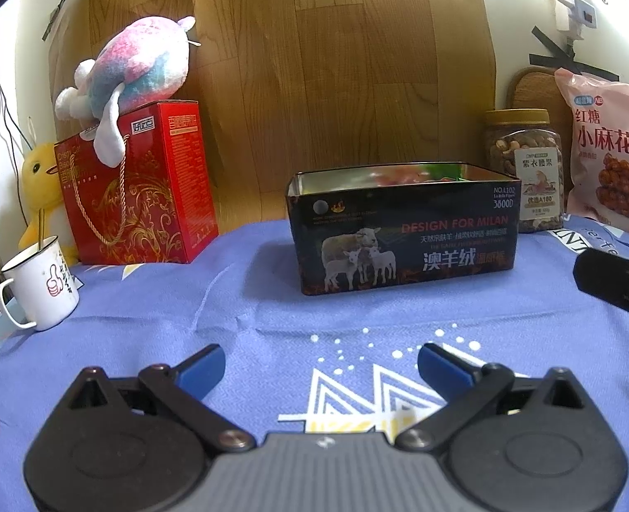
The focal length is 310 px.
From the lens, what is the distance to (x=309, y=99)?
14.47 inches

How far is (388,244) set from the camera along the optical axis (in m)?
0.23

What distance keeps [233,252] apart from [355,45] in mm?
302

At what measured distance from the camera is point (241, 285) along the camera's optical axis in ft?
0.87

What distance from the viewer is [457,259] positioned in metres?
0.24

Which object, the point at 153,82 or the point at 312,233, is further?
the point at 153,82

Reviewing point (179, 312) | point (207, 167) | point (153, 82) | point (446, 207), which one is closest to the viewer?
point (446, 207)

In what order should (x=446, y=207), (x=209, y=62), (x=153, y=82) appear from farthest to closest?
1. (x=209, y=62)
2. (x=153, y=82)
3. (x=446, y=207)

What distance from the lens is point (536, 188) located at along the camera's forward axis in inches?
11.27

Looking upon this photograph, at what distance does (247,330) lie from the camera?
20.7 centimetres

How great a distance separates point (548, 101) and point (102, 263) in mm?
683

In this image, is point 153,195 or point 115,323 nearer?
point 115,323

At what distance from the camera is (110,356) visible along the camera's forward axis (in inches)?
7.65

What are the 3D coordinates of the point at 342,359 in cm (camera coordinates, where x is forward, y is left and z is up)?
(17.5, -1.7, -6.2)

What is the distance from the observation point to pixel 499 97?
0.33 m

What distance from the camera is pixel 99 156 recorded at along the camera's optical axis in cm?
26.9

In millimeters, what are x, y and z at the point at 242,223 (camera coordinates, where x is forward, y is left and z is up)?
(449, 108, 49)

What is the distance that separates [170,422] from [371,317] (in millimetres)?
165

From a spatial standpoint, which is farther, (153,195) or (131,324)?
(153,195)

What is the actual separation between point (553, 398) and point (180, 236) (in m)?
0.36

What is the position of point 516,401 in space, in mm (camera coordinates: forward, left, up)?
(68, -59, -42)

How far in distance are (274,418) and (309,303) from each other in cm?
10.3

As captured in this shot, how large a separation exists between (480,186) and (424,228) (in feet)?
0.19
